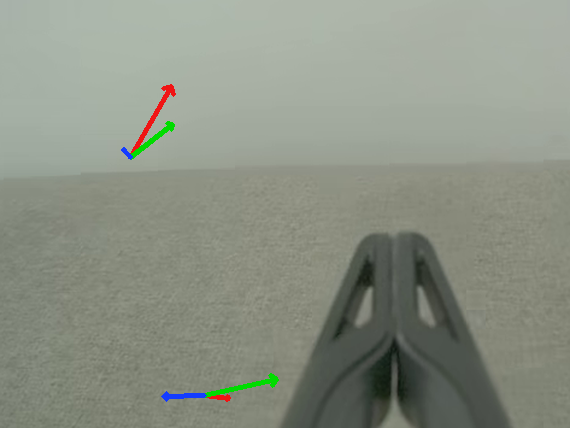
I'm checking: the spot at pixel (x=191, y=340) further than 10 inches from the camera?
Yes.

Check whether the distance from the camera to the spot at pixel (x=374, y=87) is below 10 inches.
No.

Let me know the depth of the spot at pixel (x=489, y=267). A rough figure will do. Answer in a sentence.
Its depth is about 14 inches.

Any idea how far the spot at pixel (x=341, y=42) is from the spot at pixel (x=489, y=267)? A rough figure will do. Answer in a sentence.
That's roughly 15 inches.

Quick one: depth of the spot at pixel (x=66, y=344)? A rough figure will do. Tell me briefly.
About 15 inches from the camera.

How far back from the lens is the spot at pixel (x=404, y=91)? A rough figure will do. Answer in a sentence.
Its depth is about 26 inches.

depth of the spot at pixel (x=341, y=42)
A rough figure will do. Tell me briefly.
Roughly 26 inches.

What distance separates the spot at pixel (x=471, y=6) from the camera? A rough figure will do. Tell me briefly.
Approximately 23 inches.

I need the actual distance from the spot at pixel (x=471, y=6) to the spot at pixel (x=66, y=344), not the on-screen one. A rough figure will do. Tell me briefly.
~19 inches

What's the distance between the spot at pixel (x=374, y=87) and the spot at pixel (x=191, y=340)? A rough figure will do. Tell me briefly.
Close to 16 inches.

